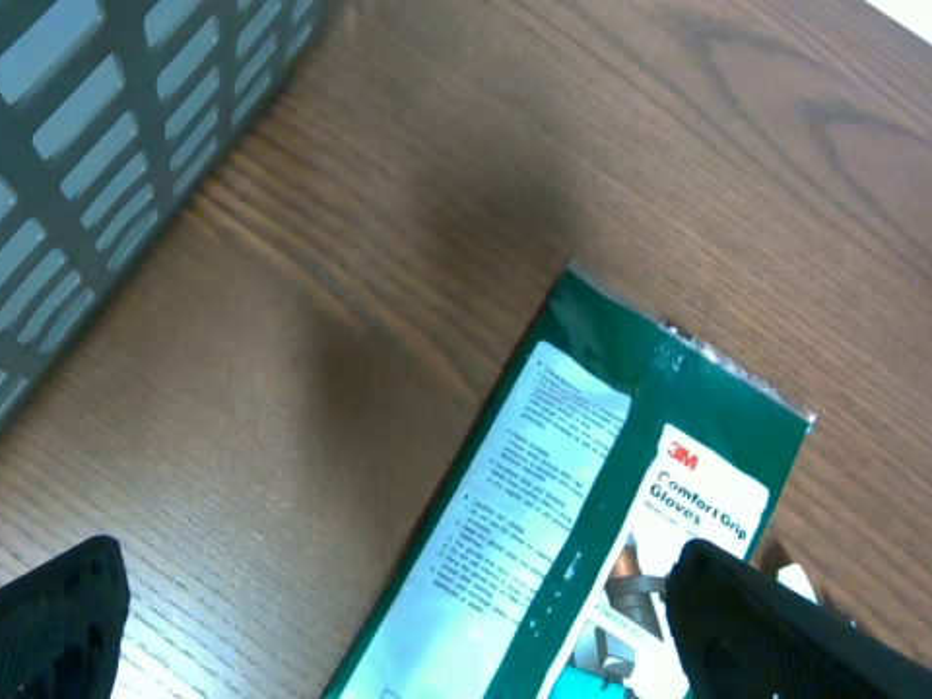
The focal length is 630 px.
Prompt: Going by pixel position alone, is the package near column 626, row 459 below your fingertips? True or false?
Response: false

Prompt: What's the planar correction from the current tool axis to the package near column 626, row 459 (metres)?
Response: right by 0.103 metres and down by 0.093 metres

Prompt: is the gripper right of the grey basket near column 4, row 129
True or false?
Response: true

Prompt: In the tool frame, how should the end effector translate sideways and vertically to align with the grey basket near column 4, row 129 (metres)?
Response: left by 0.073 metres and up by 0.058 metres

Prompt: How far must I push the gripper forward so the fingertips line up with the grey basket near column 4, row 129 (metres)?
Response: 0.054 metres

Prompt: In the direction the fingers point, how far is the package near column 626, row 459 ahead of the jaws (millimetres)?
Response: 159 millimetres

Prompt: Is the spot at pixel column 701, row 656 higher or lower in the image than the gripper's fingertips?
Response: lower

